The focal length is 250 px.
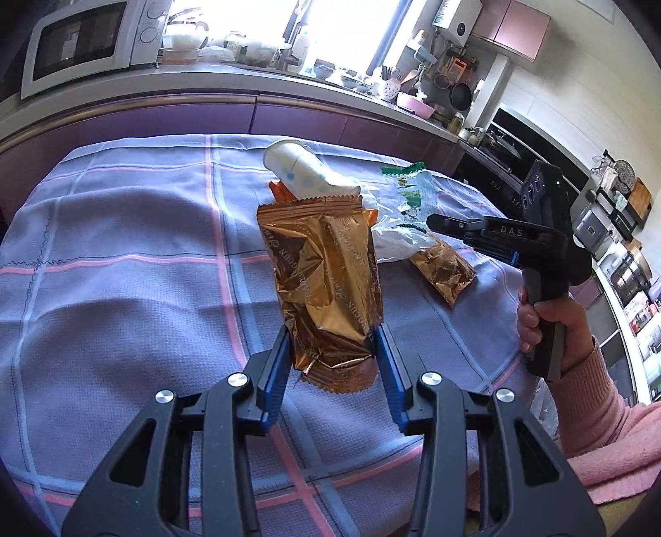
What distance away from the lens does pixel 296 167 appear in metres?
0.198

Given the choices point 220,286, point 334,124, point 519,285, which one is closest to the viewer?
point 220,286

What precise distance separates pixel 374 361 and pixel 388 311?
3.37 inches

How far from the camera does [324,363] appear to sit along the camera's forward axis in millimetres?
110

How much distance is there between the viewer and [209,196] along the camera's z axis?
208 mm

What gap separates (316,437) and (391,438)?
45 millimetres

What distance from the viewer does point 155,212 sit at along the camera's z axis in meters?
0.166

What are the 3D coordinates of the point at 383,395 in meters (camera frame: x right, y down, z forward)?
(0.031, 0.079, 0.142)

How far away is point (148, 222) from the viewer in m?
0.161

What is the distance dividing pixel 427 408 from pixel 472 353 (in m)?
0.160

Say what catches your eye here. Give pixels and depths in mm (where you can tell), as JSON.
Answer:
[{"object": "white tissue", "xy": [393, 240], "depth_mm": 219}, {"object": "purple-fronted kitchen counter", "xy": [248, 116], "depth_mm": 528}, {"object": "microwave", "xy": [83, 41]}, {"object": "paper cup", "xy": [306, 169], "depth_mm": 199}, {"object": "checked tablecloth", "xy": [124, 256], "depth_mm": 134}, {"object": "gold foil wrapper", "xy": [326, 285], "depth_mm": 114}]

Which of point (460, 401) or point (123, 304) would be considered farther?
point (123, 304)

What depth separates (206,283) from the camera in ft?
0.500

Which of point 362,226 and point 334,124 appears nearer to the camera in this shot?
point 362,226

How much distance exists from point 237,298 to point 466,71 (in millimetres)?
2313

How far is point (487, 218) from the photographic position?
18.7cm

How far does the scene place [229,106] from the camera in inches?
18.71

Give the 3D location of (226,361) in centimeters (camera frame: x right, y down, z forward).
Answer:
(-5.6, 4.9, 11.9)
